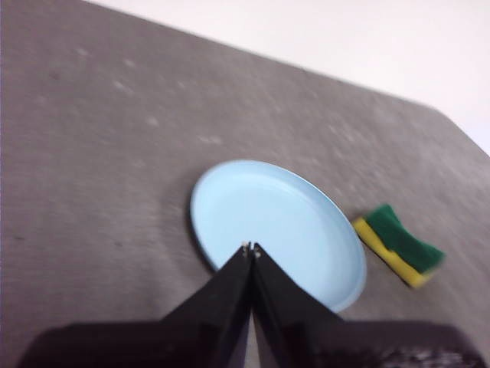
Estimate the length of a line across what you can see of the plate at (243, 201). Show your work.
Actual size ≈ 21.0 cm
Opposite edges: (191, 198), (364, 259)
Size in the image = sqrt((364 - 191)^2 + (259 - 198)^2) = 183 px
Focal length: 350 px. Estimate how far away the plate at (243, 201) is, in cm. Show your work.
Depth = focal length * actual size / size in the image = 350 * 21.0 / 183 = 40.2 cm
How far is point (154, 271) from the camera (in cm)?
29.9
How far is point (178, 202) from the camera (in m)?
0.369
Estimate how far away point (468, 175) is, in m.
0.800
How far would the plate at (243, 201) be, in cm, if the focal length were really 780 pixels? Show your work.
Depth = focal length * actual size / size in the image = 780 * 21.0 / 183 = 89.5 cm
